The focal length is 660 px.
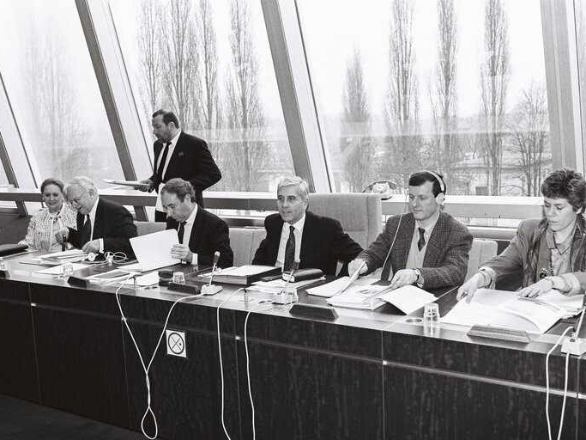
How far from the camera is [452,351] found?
205 centimetres

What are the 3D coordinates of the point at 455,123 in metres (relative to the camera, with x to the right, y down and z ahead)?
(1.11, -0.66, 4.55)

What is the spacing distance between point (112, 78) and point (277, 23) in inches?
73.7

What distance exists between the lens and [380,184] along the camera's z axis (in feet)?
15.5

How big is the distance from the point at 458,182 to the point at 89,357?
2.82 m

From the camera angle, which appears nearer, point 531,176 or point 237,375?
point 237,375

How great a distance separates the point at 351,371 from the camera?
2280 mm

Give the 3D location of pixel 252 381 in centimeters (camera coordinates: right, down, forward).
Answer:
(-15, 62, 253)

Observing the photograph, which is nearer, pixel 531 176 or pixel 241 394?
pixel 241 394

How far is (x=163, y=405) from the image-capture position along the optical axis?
280cm

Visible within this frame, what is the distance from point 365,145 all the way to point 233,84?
1235mm

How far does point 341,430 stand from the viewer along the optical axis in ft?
7.62

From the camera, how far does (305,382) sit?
7.86ft

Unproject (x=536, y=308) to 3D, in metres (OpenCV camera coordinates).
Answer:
(0.82, 0.30, 2.24)

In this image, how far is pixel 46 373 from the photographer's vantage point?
3.19m

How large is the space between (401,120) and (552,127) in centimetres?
105

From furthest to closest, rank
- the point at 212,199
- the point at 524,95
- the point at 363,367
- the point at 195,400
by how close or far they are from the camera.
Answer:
1. the point at 212,199
2. the point at 524,95
3. the point at 195,400
4. the point at 363,367

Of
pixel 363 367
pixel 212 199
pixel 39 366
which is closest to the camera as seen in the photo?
pixel 363 367

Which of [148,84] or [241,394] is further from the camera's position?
[148,84]

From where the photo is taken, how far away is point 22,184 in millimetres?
7193

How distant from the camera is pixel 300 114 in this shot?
4888mm

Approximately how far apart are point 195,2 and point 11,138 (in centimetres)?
293

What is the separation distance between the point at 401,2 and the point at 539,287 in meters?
2.65
